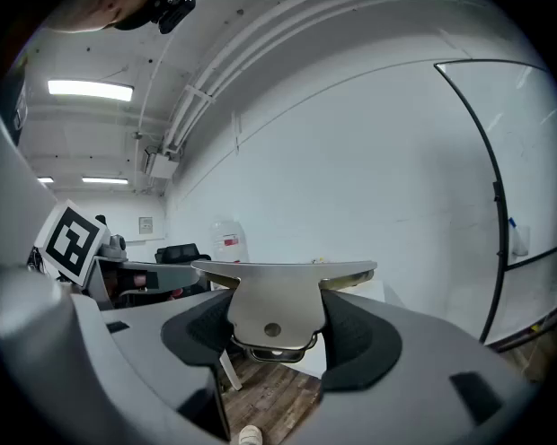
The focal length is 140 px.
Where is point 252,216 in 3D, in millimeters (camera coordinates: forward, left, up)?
(1297, 248, 57)

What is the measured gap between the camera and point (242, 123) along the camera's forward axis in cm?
139.4

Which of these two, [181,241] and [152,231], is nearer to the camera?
[181,241]

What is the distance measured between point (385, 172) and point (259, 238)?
1.095 m

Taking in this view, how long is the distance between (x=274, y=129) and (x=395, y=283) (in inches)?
59.16

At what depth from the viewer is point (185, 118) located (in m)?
1.459

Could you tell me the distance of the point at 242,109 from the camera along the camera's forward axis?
1402 mm

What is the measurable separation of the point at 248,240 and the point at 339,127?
1241 millimetres

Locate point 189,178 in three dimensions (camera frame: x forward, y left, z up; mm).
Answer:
(2394, 1811, 909)

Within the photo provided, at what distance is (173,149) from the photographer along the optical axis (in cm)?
192.7

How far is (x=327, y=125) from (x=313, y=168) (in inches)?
13.52

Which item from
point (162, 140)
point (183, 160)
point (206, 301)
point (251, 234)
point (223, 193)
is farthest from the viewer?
point (183, 160)

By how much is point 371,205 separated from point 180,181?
3.692 metres

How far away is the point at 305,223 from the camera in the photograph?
37.90 inches

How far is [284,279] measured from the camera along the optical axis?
0.308 ft

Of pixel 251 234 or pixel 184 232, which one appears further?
pixel 184 232

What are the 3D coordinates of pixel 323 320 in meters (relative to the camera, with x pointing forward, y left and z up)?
(0.065, -0.026, -0.056)

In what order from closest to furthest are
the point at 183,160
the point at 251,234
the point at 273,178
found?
the point at 273,178 → the point at 251,234 → the point at 183,160

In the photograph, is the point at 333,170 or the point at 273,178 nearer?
the point at 333,170

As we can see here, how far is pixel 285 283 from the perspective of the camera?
9.0 centimetres

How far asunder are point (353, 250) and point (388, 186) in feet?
1.425

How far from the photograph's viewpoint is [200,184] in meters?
2.042

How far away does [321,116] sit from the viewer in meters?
0.849
